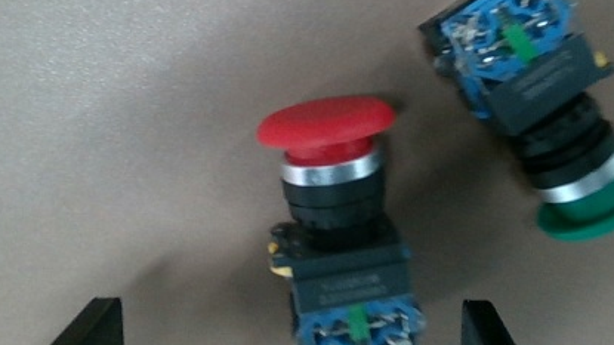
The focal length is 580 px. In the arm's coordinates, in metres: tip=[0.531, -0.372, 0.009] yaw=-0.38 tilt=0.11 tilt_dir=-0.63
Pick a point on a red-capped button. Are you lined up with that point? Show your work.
Red-capped button: at (338, 243)
Spot straight below the gripper: (294, 312)
Error right in the picture: about 0.012 m
Error up in the picture: about 0.021 m
Picture right, in the arm's axes = (cos(yaw), sin(yaw)) = (cos(-0.38), sin(-0.38)) = (0.929, -0.371)
Picture up, in the arm's axes = (-sin(yaw), cos(yaw)) = (0.371, 0.929)
Move = error right * picture right + error up * picture up = 0.012 * (0.929, -0.371) + 0.021 * (0.371, 0.929) = (0.019, 0.015) m
Goal = tip + move = (0.531, -0.372) + (0.019, 0.015) = (0.550, -0.357) m
Length of the move = sqrt(0.019^2 + 0.015^2) = 0.024 m
Lined up (within 0.02 m)? 0.024 >= 0.02, so no
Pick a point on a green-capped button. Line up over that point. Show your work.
Green-capped button: at (546, 111)
Spot straight below the gripper: (294, 312)
Error right in the picture: about 0.069 m
Error up in the picture: about 0.058 m
Picture right, in the arm's axes = (cos(yaw), sin(yaw)) = (cos(-0.38), sin(-0.38)) = (0.929, -0.371)
Picture up, in the arm's axes = (-sin(yaw), cos(yaw)) = (0.371, 0.929)
Move = error right * picture right + error up * picture up = 0.069 * (0.929, -0.371) + 0.058 * (0.371, 0.929) = (0.086, 0.028) m
Goal = tip + move = (0.531, -0.372) + (0.086, 0.028) = (0.617, -0.344) m
Length of the move = sqrt(0.086^2 + 0.028^2) = 0.090 m
Lined up already (within 0.02 m)? 0.090 >= 0.02, so no
